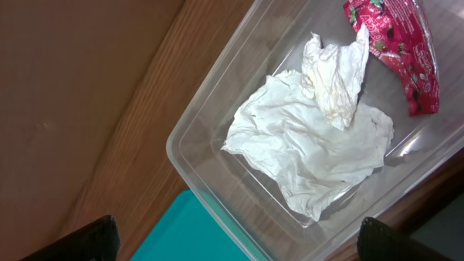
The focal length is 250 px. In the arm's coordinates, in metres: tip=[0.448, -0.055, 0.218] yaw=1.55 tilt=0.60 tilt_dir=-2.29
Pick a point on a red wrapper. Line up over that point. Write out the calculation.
Red wrapper: pixel (392, 18)
Where the gripper would land: (325, 160)
Gap right in the image ≈ 0.060 m
Gap up in the image ≈ 0.143 m
Image right, in the arm's axes = (cos(yaw), sin(yaw)) = (cos(1.55), sin(1.55)) = (0.021, 1.000)
Image up, in the arm's axes = (-sin(yaw), cos(yaw)) = (-1.000, 0.021)
Move = gap right * image right + gap up * image up = 0.060 * (0.021, 1.000) + 0.143 * (-1.000, 0.021) = (-0.142, 0.063) m
Goal = tip + move = (0.448, -0.055) + (-0.142, 0.063) = (0.306, 0.008) m
Distance to move = sqrt((-0.142)^2 + 0.063^2) = 0.155 m
Lined up to begin with (within 0.02 m)? 0.155 >= 0.02, so no
